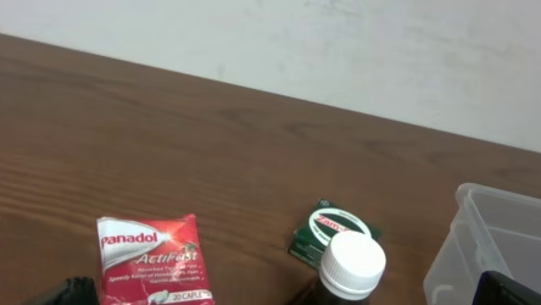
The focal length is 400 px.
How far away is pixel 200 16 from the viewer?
55.9 cm

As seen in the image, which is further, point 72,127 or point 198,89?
point 198,89

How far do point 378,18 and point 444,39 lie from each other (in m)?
0.102

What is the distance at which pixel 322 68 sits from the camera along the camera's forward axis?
0.592 metres

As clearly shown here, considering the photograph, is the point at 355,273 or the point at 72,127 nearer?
the point at 355,273

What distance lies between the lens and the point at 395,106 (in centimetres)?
61.8

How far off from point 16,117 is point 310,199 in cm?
32.1

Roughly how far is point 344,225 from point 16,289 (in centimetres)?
24.8

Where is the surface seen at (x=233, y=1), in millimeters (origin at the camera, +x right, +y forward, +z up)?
(-51, 547, 208)

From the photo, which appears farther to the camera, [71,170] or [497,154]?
[497,154]

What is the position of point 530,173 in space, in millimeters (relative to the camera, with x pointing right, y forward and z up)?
(388, 578, -32)

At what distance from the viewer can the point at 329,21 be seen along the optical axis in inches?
21.88

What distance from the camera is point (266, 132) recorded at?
507 mm

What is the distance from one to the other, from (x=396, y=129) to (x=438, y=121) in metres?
0.082

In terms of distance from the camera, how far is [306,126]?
1.796 feet

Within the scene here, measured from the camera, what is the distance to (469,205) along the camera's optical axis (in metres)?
0.277

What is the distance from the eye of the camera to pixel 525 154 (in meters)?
0.636

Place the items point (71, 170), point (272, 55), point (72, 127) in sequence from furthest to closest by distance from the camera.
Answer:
point (272, 55) → point (72, 127) → point (71, 170)

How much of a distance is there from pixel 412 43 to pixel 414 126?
13.5 centimetres

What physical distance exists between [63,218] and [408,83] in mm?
495

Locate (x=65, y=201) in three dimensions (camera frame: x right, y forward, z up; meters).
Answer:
(-0.172, 0.334, -0.041)

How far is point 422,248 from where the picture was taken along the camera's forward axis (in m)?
0.384

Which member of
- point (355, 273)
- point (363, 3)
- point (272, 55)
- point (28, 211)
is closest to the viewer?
point (355, 273)
